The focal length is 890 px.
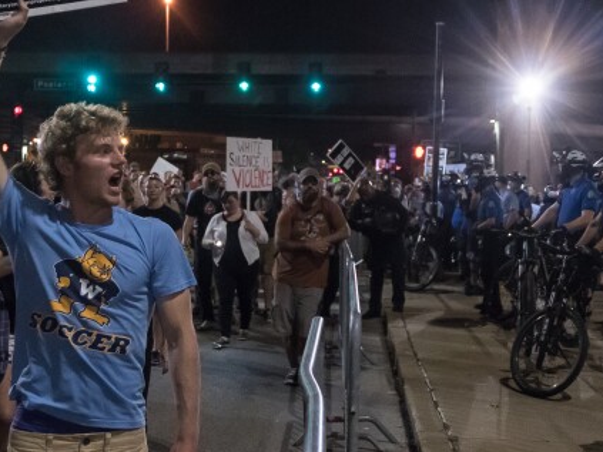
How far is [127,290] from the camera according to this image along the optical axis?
284 cm

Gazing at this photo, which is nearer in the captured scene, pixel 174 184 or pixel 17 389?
pixel 17 389

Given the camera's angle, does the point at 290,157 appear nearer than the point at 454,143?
No

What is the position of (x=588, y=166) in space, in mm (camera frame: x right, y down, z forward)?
(3235, -675, 10011)

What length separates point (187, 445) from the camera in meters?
2.86

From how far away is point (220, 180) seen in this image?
38.2 ft

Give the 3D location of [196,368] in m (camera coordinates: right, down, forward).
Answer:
(-0.35, 0.47, 2.93)

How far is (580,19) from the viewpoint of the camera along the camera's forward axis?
33.9 m

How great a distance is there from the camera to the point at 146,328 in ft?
9.74

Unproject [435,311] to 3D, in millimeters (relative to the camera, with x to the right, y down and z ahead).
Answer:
(1974, 1260, 13041)

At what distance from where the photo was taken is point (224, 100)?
45.5 metres

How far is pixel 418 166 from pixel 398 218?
30.1m

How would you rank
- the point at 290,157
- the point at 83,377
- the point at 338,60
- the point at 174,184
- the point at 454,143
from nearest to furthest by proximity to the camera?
1. the point at 83,377
2. the point at 174,184
3. the point at 338,60
4. the point at 454,143
5. the point at 290,157

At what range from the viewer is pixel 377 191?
510 inches

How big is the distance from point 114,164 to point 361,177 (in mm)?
12008

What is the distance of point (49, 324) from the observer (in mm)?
2799

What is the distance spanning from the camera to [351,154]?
57.7 feet

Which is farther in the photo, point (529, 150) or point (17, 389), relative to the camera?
point (529, 150)

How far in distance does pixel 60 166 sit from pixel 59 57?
40.2 m

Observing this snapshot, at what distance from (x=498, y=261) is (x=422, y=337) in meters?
2.32

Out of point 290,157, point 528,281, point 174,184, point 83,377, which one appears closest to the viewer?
point 83,377

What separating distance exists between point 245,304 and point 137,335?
8.17 meters

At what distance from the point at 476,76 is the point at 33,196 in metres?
37.6
